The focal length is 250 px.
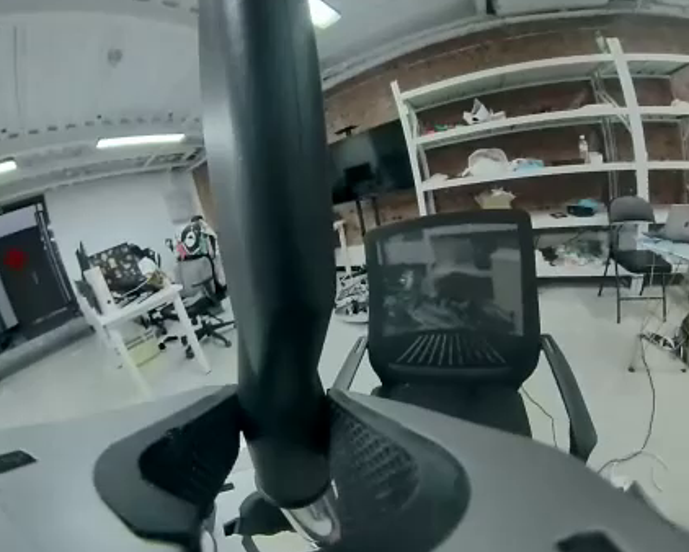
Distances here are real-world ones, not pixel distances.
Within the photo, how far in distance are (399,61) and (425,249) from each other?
119.95 inches

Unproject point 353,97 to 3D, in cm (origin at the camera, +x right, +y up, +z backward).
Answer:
(21.5, 231.0, -285.0)

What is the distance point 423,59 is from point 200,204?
5133 millimetres

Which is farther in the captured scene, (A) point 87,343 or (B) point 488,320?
(A) point 87,343

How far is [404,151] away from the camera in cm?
246.6

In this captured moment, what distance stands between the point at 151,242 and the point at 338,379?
5.404 m

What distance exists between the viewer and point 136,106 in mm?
2075

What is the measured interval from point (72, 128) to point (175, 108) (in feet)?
4.850

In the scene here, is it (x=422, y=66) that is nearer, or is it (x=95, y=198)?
(x=422, y=66)

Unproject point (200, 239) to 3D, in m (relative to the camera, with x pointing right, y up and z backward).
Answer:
(-1.340, 0.350, -2.038)

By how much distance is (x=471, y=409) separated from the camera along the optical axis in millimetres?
674

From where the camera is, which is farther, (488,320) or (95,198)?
(95,198)

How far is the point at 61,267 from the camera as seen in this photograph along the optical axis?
107.32 inches

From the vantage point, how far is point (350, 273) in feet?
11.242

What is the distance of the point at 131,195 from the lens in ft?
12.221

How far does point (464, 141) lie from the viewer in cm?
252.3

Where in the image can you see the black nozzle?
(265,173)

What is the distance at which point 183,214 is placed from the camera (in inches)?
187.13
